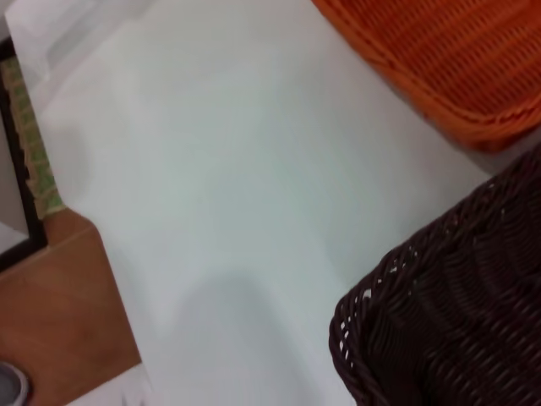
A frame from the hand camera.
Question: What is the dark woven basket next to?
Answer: The dark woven basket is next to the orange basket.

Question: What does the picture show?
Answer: A blurry view of a white surface with an orange woven basket and a dark brown woven basket on the right, and a brown area with a black-edged object on the left.

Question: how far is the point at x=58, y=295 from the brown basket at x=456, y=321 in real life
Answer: 48.2 inches

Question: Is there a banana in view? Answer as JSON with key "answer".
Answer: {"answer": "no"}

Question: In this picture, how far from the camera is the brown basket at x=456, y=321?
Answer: 12.5 inches

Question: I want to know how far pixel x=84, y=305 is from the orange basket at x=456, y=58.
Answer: 44.7 inches

